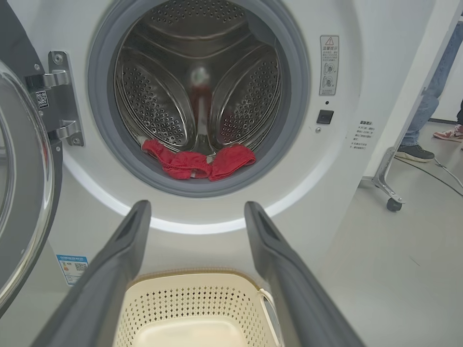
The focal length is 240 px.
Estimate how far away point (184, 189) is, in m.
0.420
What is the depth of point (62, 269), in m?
0.518
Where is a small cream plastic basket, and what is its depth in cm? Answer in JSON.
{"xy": [200, 309], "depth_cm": 52.1}
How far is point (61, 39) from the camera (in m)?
0.301
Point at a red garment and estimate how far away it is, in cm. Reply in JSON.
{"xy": [234, 157], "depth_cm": 40.8}
